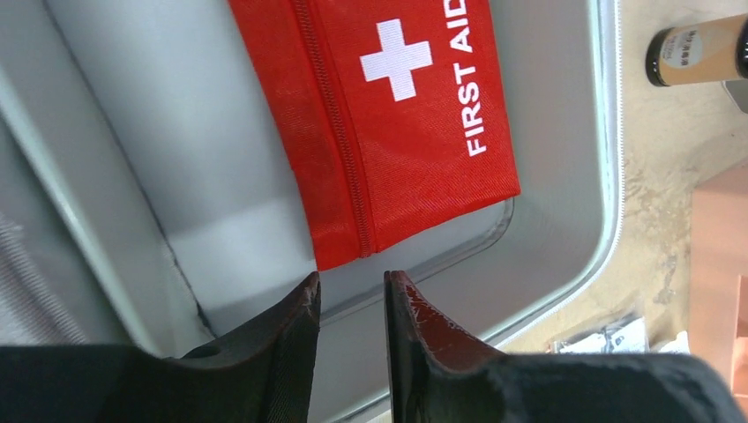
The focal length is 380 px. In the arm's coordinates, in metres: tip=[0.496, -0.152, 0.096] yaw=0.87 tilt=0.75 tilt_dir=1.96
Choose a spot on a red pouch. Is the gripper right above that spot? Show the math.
Red pouch: pixel (377, 70)
Spot straight below the gripper: (321, 244)
Error right in the image: about 0.027 m
Error up in the image: about 0.088 m
Image right, in the arm's axes = (cos(yaw), sin(yaw)) = (cos(0.87), sin(0.87)) = (0.645, 0.764)
Image up, in the arm's axes = (-sin(yaw), cos(yaw)) = (-0.764, 0.645)
Move = error right * image right + error up * image up = 0.027 * (0.645, 0.764) + 0.088 * (-0.764, 0.645) = (-0.050, 0.077) m
Goal = tip + move = (0.496, -0.152) + (-0.050, 0.077) = (0.446, -0.075) m
Length of the move = sqrt((-0.050)^2 + 0.077^2) = 0.092 m
Lined up (within 0.02 m)? 0.092 >= 0.02, so no
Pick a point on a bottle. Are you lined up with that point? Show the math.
Bottle: pixel (697, 53)
Spot straight below the gripper: (321, 244)
Error right in the image: about 0.277 m
Error up in the image: about 0.120 m
Image right, in the arm's axes = (cos(yaw), sin(yaw)) = (cos(0.87), sin(0.87)) = (0.645, 0.764)
Image up, in the arm's axes = (-sin(yaw), cos(yaw)) = (-0.764, 0.645)
Move = error right * image right + error up * image up = 0.277 * (0.645, 0.764) + 0.120 * (-0.764, 0.645) = (0.087, 0.289) m
Goal = tip + move = (0.496, -0.152) + (0.087, 0.289) = (0.583, 0.137) m
Length of the move = sqrt(0.087^2 + 0.289^2) = 0.302 m
Lined up (within 0.02 m)? 0.302 >= 0.02, so no
